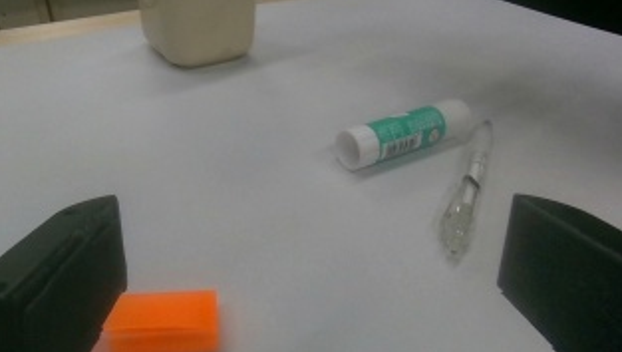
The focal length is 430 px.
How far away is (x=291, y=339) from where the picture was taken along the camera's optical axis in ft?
0.579

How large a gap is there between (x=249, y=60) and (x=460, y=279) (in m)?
0.258

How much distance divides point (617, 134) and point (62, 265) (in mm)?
396

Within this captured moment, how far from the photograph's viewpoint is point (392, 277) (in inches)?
8.26

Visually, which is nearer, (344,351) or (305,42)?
(344,351)

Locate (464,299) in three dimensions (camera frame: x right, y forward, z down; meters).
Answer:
(0.070, 0.205, 0.057)

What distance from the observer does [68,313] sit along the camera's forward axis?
6.5 centimetres

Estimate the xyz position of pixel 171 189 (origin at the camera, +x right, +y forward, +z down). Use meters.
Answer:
(-0.079, 0.238, 0.008)

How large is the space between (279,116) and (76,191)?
14.6 cm

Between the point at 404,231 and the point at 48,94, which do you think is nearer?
the point at 404,231

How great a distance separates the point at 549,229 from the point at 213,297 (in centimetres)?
12.7

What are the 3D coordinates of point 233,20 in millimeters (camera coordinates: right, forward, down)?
(-64, 349, -126)

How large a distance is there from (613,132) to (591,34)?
0.242 metres

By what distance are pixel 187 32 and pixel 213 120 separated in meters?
0.085

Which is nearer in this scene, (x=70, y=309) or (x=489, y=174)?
(x=70, y=309)

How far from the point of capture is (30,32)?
429 millimetres

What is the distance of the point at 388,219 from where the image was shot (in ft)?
0.792

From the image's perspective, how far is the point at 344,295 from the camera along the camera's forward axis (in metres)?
0.198

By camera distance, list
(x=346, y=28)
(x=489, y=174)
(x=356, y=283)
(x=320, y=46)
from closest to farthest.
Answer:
(x=356, y=283) → (x=489, y=174) → (x=320, y=46) → (x=346, y=28)

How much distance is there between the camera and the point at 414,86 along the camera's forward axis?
0.376 meters

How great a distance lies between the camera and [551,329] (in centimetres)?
8.4

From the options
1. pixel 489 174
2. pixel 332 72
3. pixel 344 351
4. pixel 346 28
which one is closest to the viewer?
pixel 344 351

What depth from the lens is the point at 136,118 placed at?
28.9 cm
